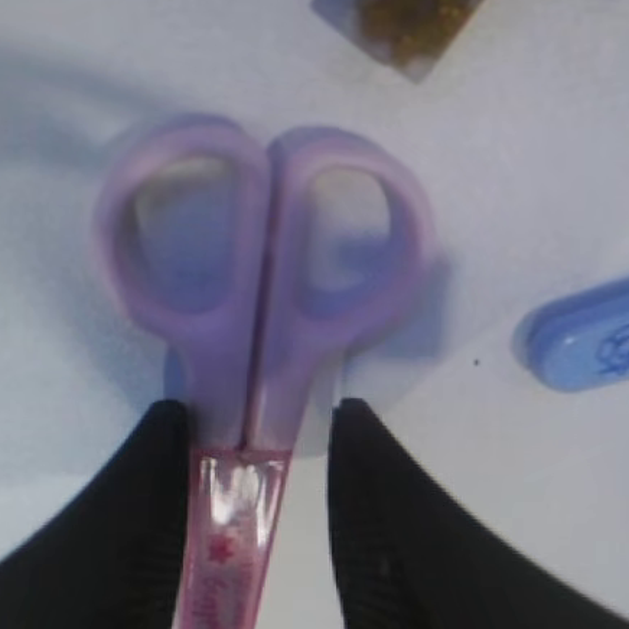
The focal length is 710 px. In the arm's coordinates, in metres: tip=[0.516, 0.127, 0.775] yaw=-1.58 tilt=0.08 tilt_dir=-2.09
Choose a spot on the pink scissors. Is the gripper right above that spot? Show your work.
Pink scissors: pixel (254, 331)
Where the gripper would land: (260, 448)
Offset right in the picture ≈ -0.001 m
Offset up in the picture ≈ 0.023 m
Picture right, in the arm's axes = (cos(yaw), sin(yaw)) = (cos(-1.58), sin(-1.58)) = (-0.009, -1.000)
Picture up, in the arm's axes = (-sin(yaw), cos(yaw)) = (1.000, -0.009)
Move = offset right × picture right + offset up × picture up = -0.001 × (-0.009, -1.000) + 0.023 × (1.000, -0.009) = (0.023, 0.001) m
Goal = tip + move = (0.516, 0.127) + (0.023, 0.001) = (0.539, 0.128) m
Length of the move = √(0.023² + 0.001²) = 0.023 m
Lined up (within 0.02 m)? 0.023 ≥ 0.02, so no
